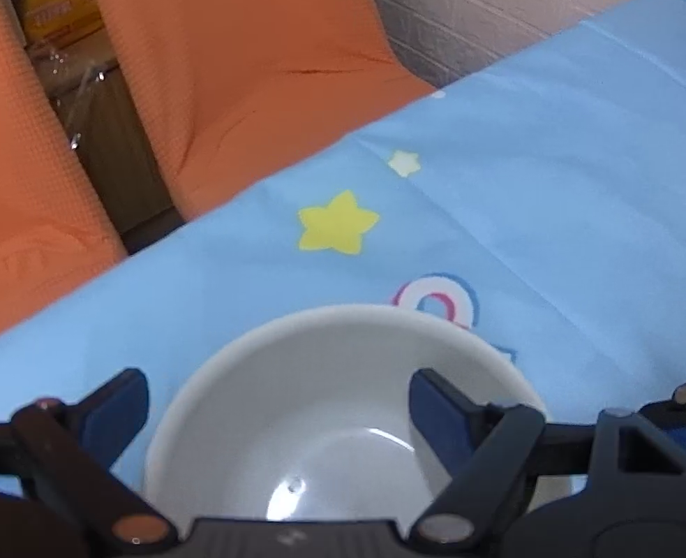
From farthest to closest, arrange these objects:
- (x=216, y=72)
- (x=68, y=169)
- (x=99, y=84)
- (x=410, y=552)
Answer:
1. (x=99, y=84)
2. (x=216, y=72)
3. (x=68, y=169)
4. (x=410, y=552)

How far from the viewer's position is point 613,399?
0.182 metres

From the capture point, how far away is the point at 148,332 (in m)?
0.200

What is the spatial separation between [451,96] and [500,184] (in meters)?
0.077

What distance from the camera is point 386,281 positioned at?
0.215 meters

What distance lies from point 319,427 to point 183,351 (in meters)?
0.072

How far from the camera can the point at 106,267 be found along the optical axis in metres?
0.518

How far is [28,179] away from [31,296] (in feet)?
0.426

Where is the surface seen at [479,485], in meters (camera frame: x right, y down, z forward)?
(0.021, 0.032, 0.074)

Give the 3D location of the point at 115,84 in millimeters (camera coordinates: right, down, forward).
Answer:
(-362, -310, 734)

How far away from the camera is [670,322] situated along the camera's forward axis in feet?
0.657

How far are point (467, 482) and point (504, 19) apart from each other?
747mm

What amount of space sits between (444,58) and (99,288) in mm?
758

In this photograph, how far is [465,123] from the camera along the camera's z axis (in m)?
0.273

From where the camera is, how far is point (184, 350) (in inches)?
7.69

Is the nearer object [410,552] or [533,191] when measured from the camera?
[410,552]

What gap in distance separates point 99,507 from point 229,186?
0.551 meters

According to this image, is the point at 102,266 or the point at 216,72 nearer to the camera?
the point at 102,266

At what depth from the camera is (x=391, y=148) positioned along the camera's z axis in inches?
10.27

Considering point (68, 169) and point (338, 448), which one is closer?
point (338, 448)

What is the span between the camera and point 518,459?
8.1cm

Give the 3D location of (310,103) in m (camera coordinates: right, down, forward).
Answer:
(-0.041, -0.235, 0.669)

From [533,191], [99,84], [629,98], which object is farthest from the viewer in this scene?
[99,84]
